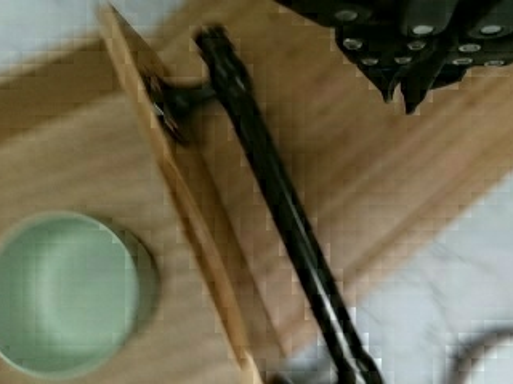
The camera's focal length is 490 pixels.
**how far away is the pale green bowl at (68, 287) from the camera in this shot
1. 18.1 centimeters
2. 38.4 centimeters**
2. 38.4 centimeters

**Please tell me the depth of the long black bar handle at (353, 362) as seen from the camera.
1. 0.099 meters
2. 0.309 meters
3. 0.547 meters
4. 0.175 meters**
2. 0.309 meters

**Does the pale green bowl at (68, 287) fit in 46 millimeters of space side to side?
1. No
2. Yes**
1. No

